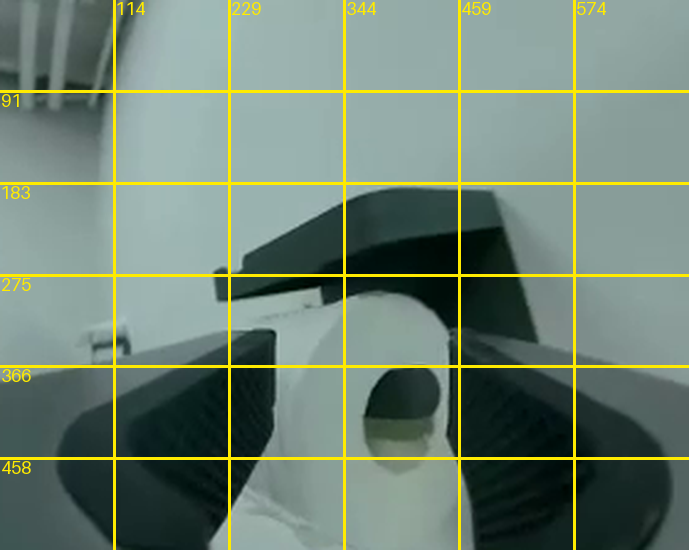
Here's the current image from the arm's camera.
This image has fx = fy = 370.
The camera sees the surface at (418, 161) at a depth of 22.5cm.
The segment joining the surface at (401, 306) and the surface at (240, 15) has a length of 47.4cm.
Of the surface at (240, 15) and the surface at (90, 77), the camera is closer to the surface at (240, 15).
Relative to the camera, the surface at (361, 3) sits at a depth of 24.1cm.
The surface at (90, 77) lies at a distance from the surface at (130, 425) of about 262.4cm.
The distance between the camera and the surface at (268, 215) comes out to 37.8cm.
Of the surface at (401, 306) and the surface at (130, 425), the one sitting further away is the surface at (401, 306).
